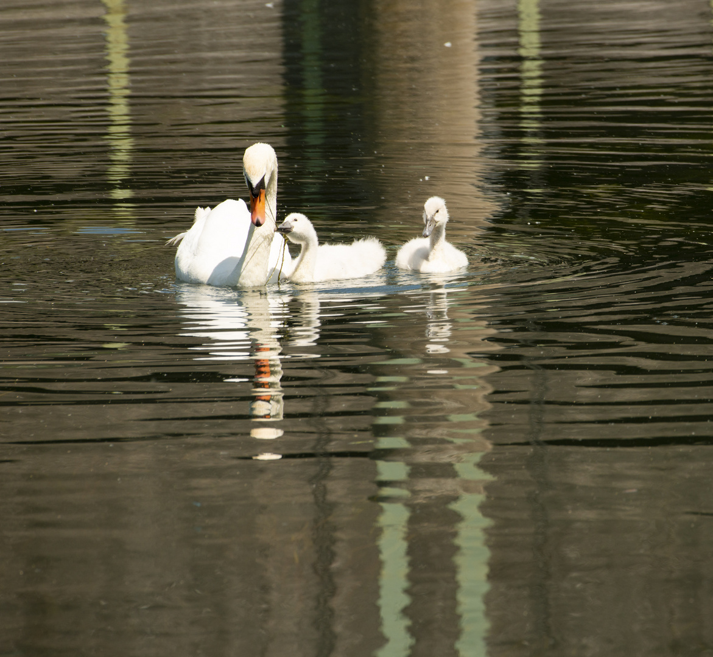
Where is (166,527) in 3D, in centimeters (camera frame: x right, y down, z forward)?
(-76, 79, 980)

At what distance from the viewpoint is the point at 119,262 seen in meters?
20.9

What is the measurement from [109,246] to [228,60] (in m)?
38.4

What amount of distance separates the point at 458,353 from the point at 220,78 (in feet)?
128

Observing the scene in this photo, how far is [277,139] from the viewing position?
35.8 meters

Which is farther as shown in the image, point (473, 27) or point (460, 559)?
point (473, 27)

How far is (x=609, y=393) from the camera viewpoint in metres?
12.7

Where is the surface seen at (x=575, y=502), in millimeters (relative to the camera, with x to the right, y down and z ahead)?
(898, 715, 10078)

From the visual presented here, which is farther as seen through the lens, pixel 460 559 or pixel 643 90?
pixel 643 90

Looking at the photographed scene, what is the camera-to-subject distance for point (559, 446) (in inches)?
443

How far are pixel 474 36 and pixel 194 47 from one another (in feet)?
26.8

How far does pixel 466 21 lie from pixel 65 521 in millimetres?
69660

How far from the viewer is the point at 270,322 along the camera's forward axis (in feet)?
55.3

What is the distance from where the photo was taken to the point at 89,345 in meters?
15.2

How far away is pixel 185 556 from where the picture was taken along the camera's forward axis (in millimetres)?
9289

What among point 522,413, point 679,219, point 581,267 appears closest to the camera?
point 522,413

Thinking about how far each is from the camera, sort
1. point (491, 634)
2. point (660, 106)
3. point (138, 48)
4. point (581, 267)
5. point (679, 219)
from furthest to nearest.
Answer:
1. point (138, 48)
2. point (660, 106)
3. point (679, 219)
4. point (581, 267)
5. point (491, 634)

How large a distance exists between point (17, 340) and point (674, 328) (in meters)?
4.12

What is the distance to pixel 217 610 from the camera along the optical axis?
8.48 m

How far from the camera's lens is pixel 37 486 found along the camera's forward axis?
10.7m

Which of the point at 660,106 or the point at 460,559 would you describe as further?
the point at 660,106

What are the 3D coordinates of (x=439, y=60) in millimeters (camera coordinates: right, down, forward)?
(1933, -6215, 57000)

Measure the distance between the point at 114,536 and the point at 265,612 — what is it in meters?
1.37
